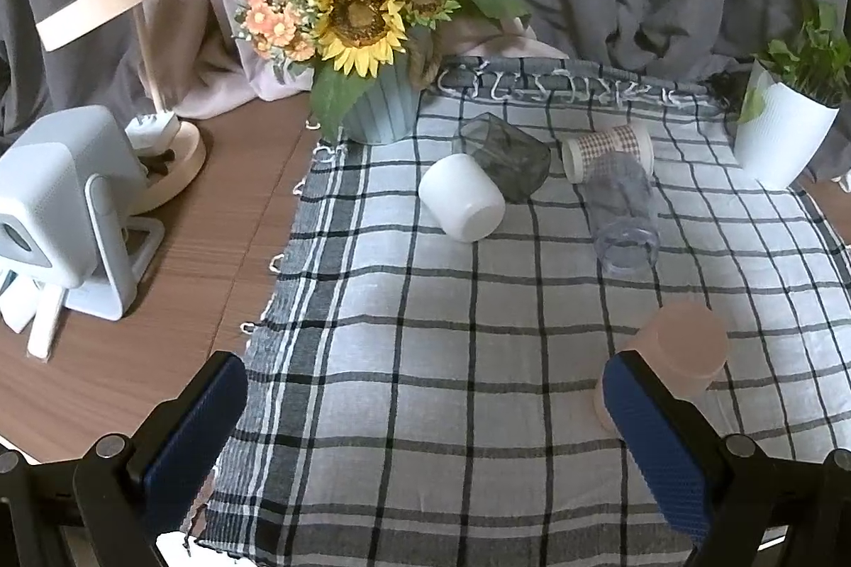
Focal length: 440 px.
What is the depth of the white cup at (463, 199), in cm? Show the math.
Actual span ≈ 8.4 cm
Edges: (437, 162), (488, 234)
Apparent span = √((488 − 437)² + (234 − 162)²) = 88 px
Depth = focal length × actual span ÷ apparent span = 440 × 8.4 ÷ 88 = 42.0 cm
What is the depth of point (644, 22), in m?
0.52
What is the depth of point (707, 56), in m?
0.55
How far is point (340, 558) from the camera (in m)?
0.23
